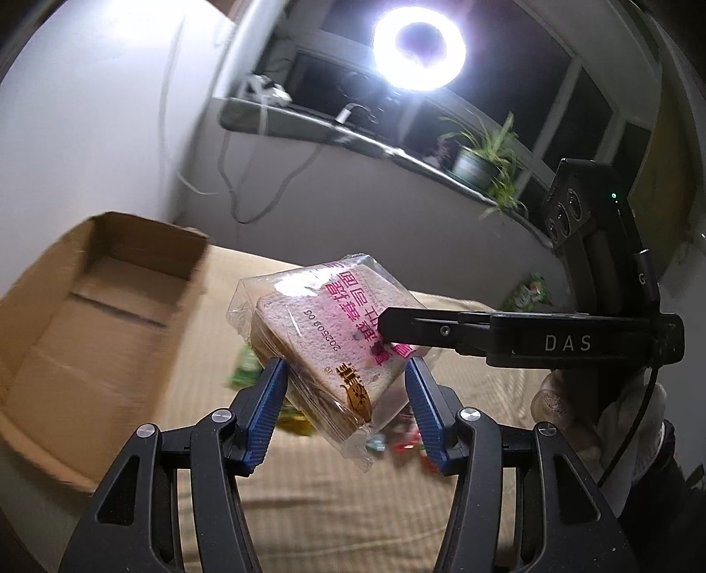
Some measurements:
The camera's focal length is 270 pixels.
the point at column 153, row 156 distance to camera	14 in
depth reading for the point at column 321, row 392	4 in
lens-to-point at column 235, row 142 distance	21 in
